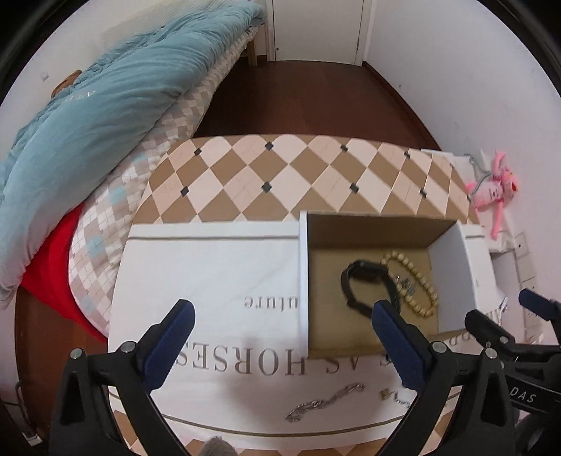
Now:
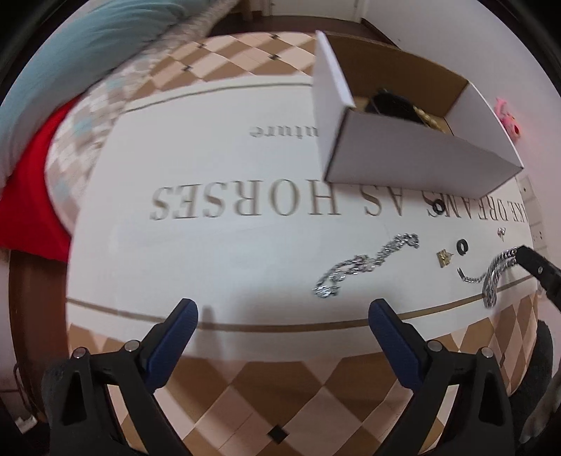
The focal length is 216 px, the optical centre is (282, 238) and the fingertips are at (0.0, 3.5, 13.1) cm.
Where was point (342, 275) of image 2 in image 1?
[304, 410]
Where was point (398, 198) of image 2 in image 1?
[355, 357]
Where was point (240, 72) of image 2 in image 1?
[234, 212]
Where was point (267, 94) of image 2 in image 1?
[258, 252]
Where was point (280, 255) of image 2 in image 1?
[264, 399]
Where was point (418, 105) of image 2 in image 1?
[399, 245]
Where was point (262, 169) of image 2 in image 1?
[253, 339]
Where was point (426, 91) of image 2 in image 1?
[408, 236]
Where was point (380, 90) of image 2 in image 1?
[356, 263]
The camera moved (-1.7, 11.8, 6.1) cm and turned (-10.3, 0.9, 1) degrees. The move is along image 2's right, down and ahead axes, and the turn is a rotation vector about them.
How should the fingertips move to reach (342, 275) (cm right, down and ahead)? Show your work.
Same point in image 1: (304, 410)
Lens distortion: too large to triangulate
Depth ≈ 13.4 cm
Right of the camera ≈ 3.9 cm
Down from the camera ≈ 2.4 cm
Offset = (right, down, depth) - fingertips = (3.9, 2.4, 13.4) - (0.0, 3.5, 13.1) = (3.9, -1.1, 0.3) cm
Between the fingers? maybe
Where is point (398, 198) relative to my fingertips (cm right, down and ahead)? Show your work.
Same point in image 1: (355, 357)
Lens distortion: too large to triangulate
Depth ≈ 15.0 cm
Right of the camera ≈ 9.1 cm
Down from the camera ≈ -3.1 cm
Offset = (right, down, depth) - fingertips = (9.1, -3.1, 15.0) - (0.0, 3.5, 13.1) = (9.1, -6.6, 1.9) cm
Between the fingers? no
